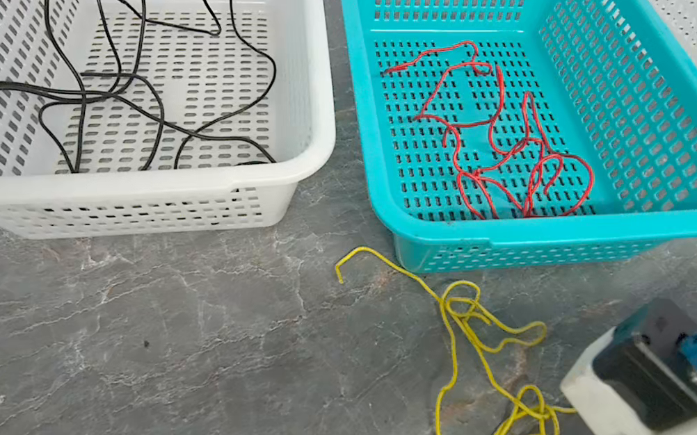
Answer this for the image: the surface at column 451, row 372 closer to the camera than the surface at column 204, row 77? Yes or no?
yes
how far apart the surface at column 451, row 372 and the surface at column 204, row 77
Answer in a sentence.
My estimate is 33.3cm.
Which object lies further away from the lens, the surface at column 40, row 46 or the surface at column 74, row 413? Answer in a sentence.
The surface at column 40, row 46 is the farther one.
At what distance from the camera does the surface at column 433, row 75 appear? Answer in a sentence.
Its depth is about 48.4cm.
The surface at column 286, row 139 — depth? Answer in a sentence.
The surface at column 286, row 139 sits about 39.7cm away.
Next, the distance between the surface at column 433, row 75 and the surface at column 40, row 46. Tell me briefly.
Roughly 36.0cm in a straight line.
